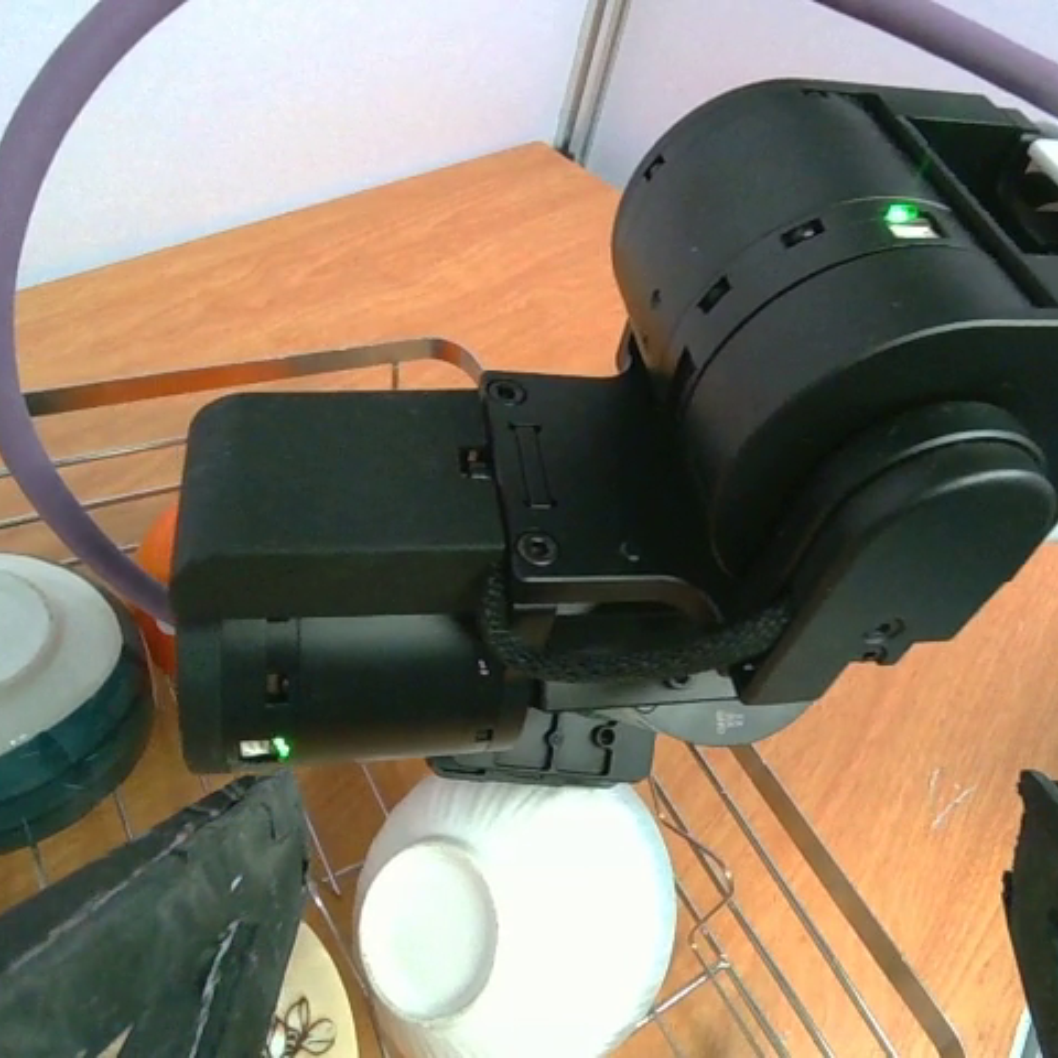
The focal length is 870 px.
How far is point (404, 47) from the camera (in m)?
0.65
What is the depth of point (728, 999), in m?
0.38
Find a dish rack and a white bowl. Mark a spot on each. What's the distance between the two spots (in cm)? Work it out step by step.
Dish rack: at (790, 968), depth ≈ 40.2 cm
White bowl: at (514, 904), depth ≈ 26.6 cm
Difference across the image ≈ 14.1 cm
Depth difference = 40.2 − 26.6 = 13.6 cm
Distance = √(difference across the image² + depth difference²) = √(14.1² + 13.6²) = 19.6 cm
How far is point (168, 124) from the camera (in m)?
0.53
